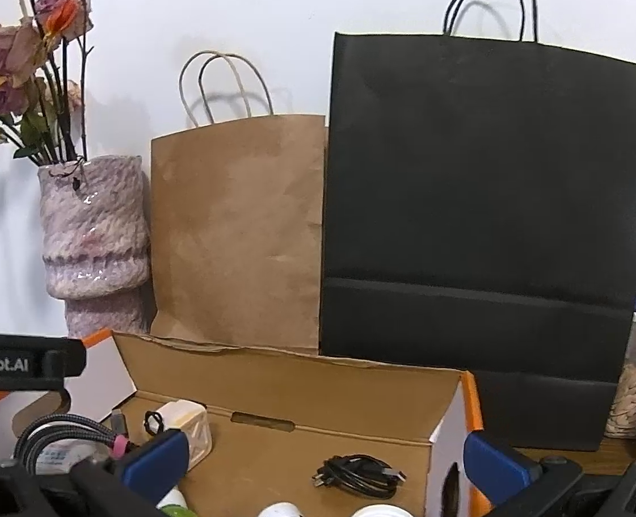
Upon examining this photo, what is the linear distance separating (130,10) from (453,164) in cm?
46.8

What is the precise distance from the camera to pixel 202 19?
433mm

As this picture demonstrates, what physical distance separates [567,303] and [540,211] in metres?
0.07

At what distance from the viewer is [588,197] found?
261mm

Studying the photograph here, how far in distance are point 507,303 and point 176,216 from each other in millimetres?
328

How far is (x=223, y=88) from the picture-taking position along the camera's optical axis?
443 millimetres

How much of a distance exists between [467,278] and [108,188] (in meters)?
0.35

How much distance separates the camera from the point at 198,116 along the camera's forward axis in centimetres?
45.6

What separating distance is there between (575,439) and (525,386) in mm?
71

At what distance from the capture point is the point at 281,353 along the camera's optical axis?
0.33 meters

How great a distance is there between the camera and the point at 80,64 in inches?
18.76

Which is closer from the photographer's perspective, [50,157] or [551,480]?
[551,480]

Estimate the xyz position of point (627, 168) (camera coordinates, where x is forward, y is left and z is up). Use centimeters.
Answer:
(24.7, -22.6, 7.9)

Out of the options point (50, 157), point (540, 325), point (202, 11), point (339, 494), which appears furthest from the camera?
point (202, 11)

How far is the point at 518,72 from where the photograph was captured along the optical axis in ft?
0.88

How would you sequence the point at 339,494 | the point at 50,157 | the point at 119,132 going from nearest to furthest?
the point at 339,494 < the point at 50,157 < the point at 119,132

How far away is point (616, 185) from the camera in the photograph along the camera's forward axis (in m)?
0.25

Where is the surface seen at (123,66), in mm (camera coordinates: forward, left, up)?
(471, 250, 261)

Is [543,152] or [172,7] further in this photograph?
[172,7]

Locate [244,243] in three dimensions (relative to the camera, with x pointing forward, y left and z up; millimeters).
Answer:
(390, 68, 15)

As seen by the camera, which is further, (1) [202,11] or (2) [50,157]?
(1) [202,11]

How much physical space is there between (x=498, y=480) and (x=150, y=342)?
1.101 feet

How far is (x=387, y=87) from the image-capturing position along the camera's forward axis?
0.980ft
